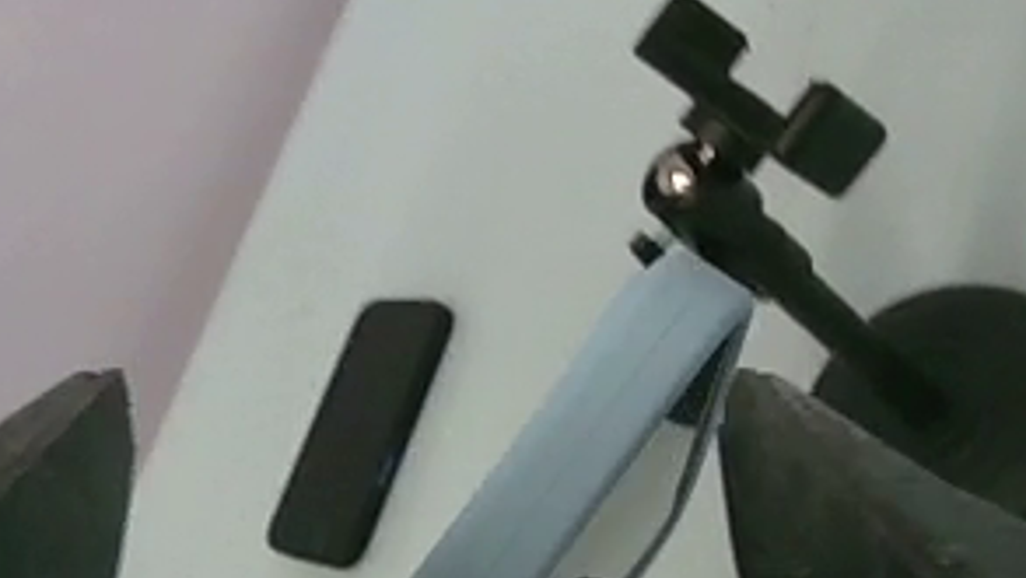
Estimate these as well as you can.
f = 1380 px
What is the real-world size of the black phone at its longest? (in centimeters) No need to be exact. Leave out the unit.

15

